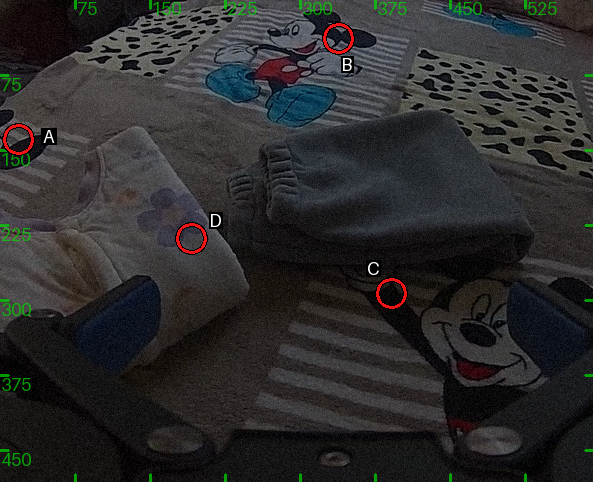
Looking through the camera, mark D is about 15.1 inches away.
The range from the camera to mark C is 17.4 inches.
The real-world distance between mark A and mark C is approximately 18.3 inches.
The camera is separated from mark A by 22.9 inches.
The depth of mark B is 32.4 inches.
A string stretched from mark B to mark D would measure 22.2 inches.
